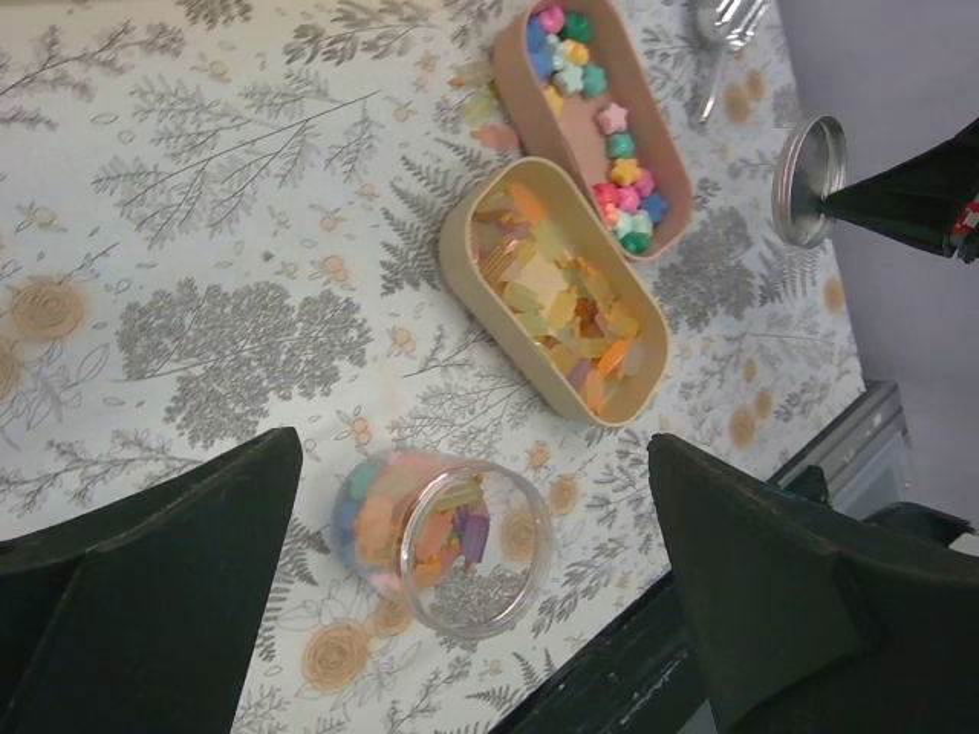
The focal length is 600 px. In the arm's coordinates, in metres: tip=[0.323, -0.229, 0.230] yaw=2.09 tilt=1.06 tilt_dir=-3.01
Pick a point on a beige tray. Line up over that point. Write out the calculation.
Beige tray: pixel (539, 175)
Where the gripper would land: (260, 424)
Offset right in the image: about 0.163 m
Offset up in the image: about 0.162 m
Image right, in the arm's axes = (cos(yaw), sin(yaw)) = (cos(2.09), sin(2.09)) = (-0.496, 0.868)
Image up, in the arm's axes = (-sin(yaw), cos(yaw)) = (-0.868, -0.496)
Move = offset right * image right + offset up * image up = 0.163 * (-0.496, 0.868) + 0.162 * (-0.868, -0.496) = (-0.221, 0.061) m
New position = tip + move = (0.323, -0.229) + (-0.221, 0.061) = (0.102, -0.168) m
Distance to move = sqrt((-0.221)^2 + 0.061^2) = 0.229 m
Lined up before moving (within 0.02 m)? 0.229 >= 0.02, so no
